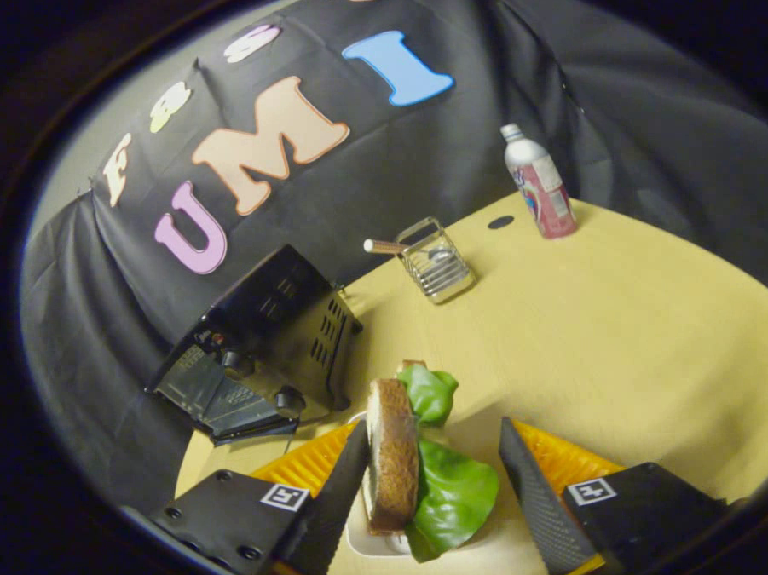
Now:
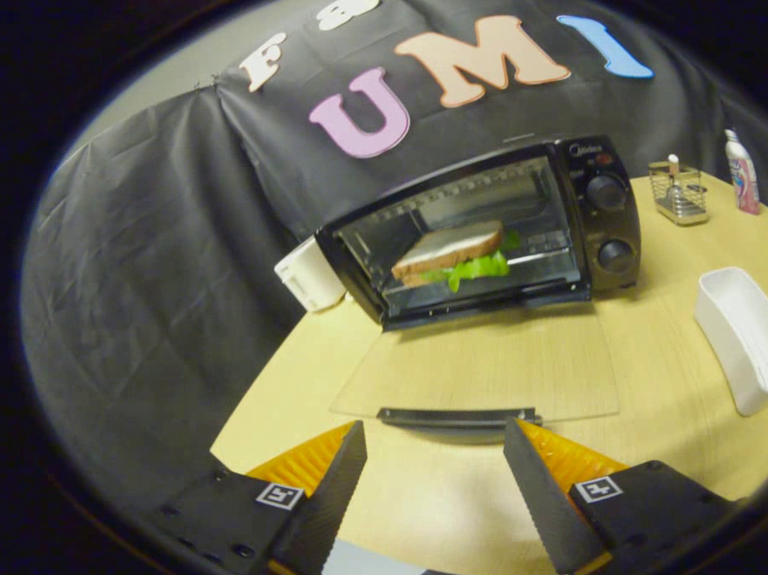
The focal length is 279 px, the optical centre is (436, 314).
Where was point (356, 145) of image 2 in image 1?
[196, 262]
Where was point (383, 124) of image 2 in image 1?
[207, 240]
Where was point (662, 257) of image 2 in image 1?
[392, 363]
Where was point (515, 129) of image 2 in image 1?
[307, 220]
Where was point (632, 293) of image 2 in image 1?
[344, 418]
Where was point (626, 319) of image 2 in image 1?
hidden
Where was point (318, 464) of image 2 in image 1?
on the gripper
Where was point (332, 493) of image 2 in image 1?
on the gripper
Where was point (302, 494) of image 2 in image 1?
on the gripper
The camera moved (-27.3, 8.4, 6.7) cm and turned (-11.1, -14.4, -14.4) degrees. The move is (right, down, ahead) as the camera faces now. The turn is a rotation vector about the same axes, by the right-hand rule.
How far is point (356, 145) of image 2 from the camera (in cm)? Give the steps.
Match in image 1: (196, 262)
Lens distortion: too large to triangulate
Depth ≈ 63.8 cm
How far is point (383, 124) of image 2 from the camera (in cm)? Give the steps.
Match in image 1: (207, 240)
Lens distortion: too large to triangulate
Depth ≈ 58.0 cm
